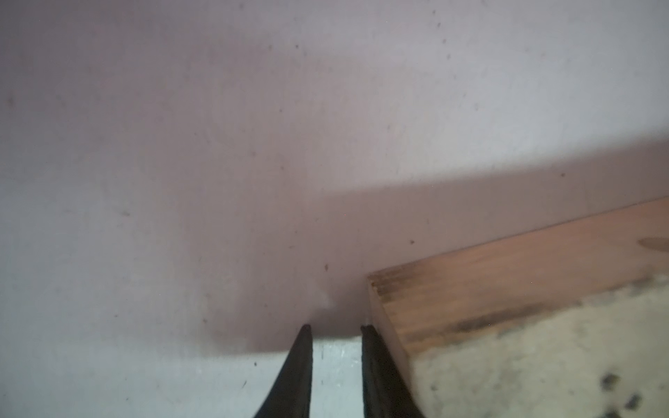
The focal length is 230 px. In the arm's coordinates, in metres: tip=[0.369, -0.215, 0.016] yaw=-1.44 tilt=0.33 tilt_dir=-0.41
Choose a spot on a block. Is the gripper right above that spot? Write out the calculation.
Block: at (530, 305)
Spot straight below the gripper: (333, 329)
Offset right in the picture ≈ 0.051 m
Offset up in the picture ≈ 0.029 m
Picture right, in the arm's axes = (cos(yaw), sin(yaw)) = (cos(-1.44), sin(-1.44)) = (0.130, -0.991)
Picture up, in the arm's axes = (-sin(yaw), cos(yaw)) = (0.991, 0.130)
Move = offset right · picture right + offset up · picture up = 0.051 · (0.130, -0.991) + 0.029 · (0.991, 0.130) = (0.035, -0.047) m
New position = tip + move = (0.369, -0.215) + (0.035, -0.047) = (0.404, -0.262) m
Distance to move = √(0.035² + (-0.047)²) = 0.059 m
Lined up (within 0.02 m)? 0.059 ≥ 0.02, so no
